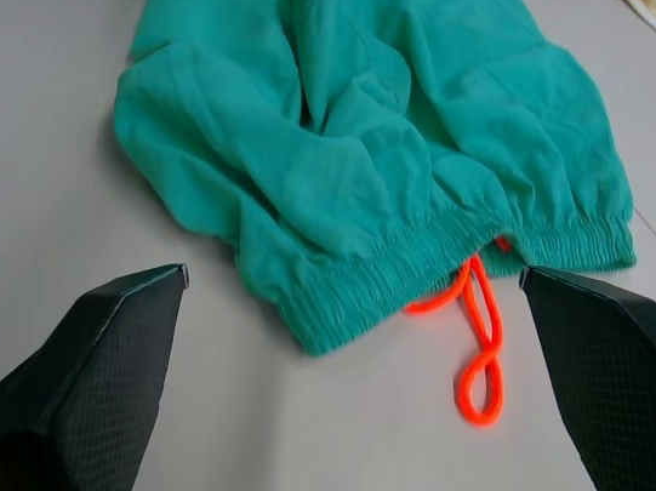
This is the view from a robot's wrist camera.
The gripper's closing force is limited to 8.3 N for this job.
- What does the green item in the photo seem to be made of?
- It seems to be made of soft woven fabric.
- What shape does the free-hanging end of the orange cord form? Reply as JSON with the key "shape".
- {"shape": "loop"}
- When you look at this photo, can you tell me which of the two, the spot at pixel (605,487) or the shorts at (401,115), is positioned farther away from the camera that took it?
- In this photo, of the spot at pixel (605,487) and the shorts at (401,115), the more distant one is the shorts at (401,115).
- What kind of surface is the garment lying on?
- It is lying on a smooth, flat, light grey surface.
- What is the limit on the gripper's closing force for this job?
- The closing force is limited to 8.3 N.
